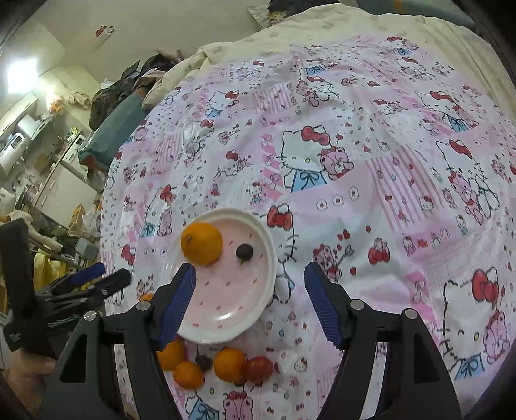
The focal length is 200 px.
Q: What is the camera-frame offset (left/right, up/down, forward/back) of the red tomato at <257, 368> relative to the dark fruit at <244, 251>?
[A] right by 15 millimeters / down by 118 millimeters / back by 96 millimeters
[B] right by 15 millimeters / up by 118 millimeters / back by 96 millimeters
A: A
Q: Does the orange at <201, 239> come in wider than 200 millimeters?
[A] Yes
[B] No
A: B
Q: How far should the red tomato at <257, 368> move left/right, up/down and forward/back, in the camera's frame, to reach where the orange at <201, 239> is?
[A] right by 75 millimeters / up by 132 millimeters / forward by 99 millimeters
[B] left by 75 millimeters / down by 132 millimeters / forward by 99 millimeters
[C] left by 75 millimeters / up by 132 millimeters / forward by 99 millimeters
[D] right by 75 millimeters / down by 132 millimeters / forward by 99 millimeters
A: C
